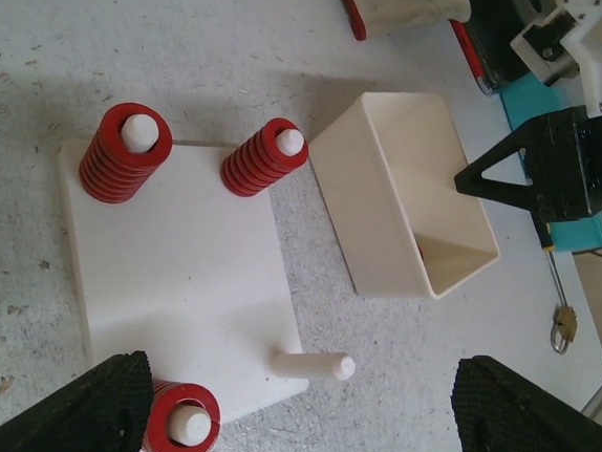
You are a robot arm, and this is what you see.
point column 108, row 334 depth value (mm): 200
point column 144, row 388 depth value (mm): 92
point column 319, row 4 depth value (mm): 389
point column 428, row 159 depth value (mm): 354
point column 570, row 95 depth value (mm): 533
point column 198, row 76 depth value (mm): 283
